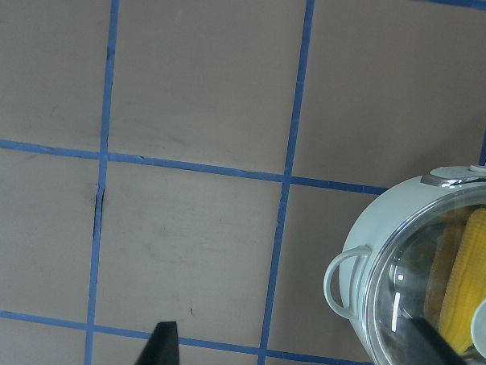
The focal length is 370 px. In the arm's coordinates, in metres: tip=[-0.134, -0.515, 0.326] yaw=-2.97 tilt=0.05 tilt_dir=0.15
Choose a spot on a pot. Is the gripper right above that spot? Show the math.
Pot: at (430, 249)
Going straight down, the gripper lands at: (280, 212)
Error right in the image ≈ 0.177 m
Error up in the image ≈ -0.039 m
Image right, in the arm's axes = (cos(yaw), sin(yaw)) = (cos(-2.97), sin(-2.97)) = (-0.985, -0.171)
Image up, in the arm's axes = (-sin(yaw), cos(yaw)) = (0.171, -0.985)
Move = error right × image right + error up × image up = 0.177 × (-0.985, -0.171) + (-0.039) × (0.171, -0.985) = (-0.181, 0.008) m
Target = tip + move = (-0.134, -0.515) + (-0.181, 0.008) = (-0.315, -0.507) m
Distance to move = √((-0.181)² + 0.008²) = 0.181 m
Lined up (within 0.02 m)? 0.181 ≥ 0.02, so no
